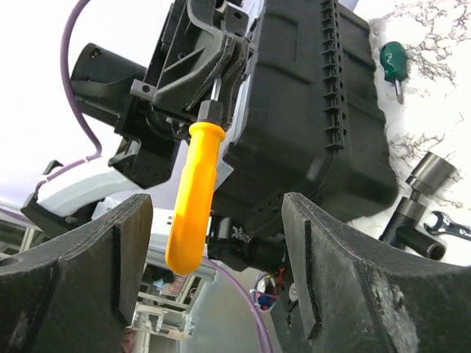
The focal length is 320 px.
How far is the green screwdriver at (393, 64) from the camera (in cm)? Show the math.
True size ≈ 8.1 cm
Edge pixels: (391, 41), (396, 97)
Size in the image = √((396 - 391)² + (97 - 41)²) = 56 px
Depth = focal length × true size / size in the image = 320 × 8.1 / 56 = 46.3 cm
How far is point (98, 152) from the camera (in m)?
0.405
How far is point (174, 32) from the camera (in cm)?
24.0
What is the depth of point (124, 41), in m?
0.690
